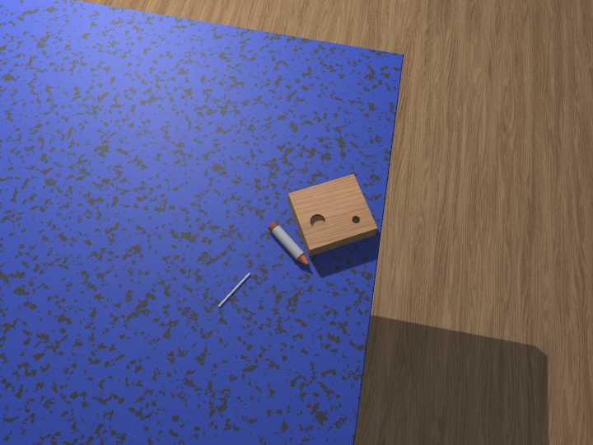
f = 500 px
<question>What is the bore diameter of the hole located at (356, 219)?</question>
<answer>0.014 m</answer>
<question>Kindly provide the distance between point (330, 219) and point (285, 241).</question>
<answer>0.084 m</answer>
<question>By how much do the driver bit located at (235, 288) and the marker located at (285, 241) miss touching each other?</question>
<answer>0.073 m</answer>
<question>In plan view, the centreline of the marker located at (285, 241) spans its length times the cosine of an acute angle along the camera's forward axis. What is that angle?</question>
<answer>45°</answer>
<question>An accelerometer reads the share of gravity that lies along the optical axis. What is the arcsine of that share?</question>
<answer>67°</answer>
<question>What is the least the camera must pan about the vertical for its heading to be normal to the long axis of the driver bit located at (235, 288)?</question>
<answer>49°</answer>
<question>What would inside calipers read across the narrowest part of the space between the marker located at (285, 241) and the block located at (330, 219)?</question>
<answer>0.006 m</answer>
